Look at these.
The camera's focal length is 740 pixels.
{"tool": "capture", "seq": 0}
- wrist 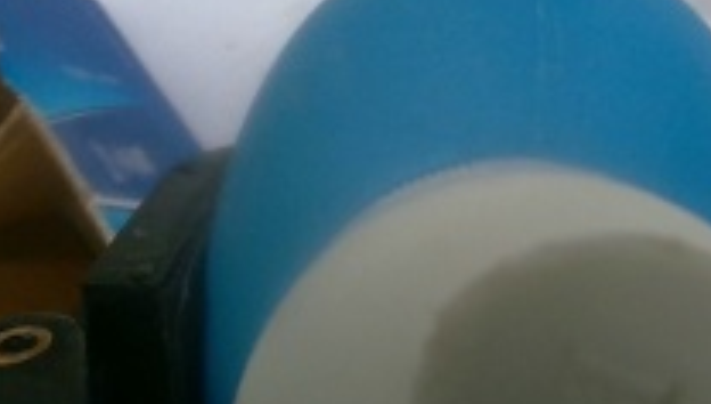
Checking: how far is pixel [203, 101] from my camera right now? 17.4 inches
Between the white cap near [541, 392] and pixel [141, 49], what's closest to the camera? the white cap near [541, 392]
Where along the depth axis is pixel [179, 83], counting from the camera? 17.4 inches
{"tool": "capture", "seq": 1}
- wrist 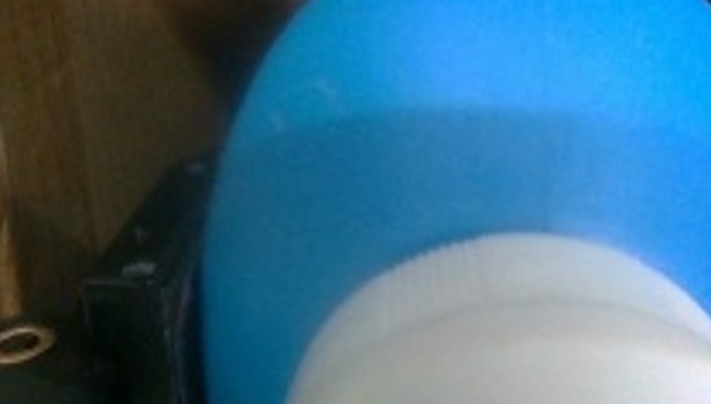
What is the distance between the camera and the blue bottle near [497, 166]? 2.6 inches
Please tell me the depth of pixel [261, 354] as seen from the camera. 2.9 inches
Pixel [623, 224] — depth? 2.7 inches
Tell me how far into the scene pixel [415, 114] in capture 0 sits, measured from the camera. 2.7 inches
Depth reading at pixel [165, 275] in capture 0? 3.0 inches
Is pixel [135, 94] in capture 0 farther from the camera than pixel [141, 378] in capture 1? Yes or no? yes
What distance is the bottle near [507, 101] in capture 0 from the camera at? 2.7 inches
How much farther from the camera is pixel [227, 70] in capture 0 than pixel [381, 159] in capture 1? 14.5 inches
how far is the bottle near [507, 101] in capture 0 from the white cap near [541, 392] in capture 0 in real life 1.1 inches
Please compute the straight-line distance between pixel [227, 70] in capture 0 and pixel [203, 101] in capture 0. 0.9 inches
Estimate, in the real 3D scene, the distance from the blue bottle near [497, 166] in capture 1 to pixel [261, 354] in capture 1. 1.2 inches
